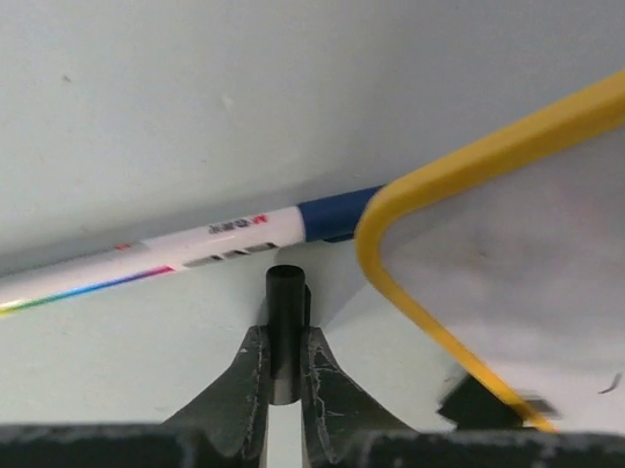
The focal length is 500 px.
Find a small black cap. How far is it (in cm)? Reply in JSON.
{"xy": [287, 303], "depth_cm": 13.4}
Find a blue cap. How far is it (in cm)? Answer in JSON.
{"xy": [336, 216], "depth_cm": 13.2}
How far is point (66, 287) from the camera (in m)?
0.124
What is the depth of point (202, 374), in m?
0.153
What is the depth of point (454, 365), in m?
0.171
